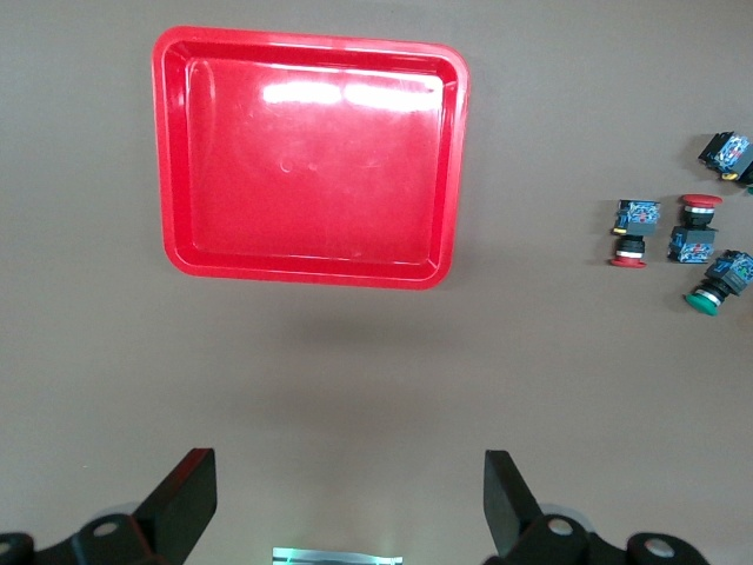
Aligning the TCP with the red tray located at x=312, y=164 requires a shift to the left.
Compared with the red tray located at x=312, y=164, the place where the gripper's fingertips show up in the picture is lower.
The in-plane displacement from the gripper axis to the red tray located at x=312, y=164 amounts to 6.9 centimeters to the left and 17.2 centimeters up.
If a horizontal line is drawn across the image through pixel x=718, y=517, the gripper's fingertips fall above it.
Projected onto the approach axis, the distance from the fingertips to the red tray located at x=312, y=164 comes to 37.8 centimeters.
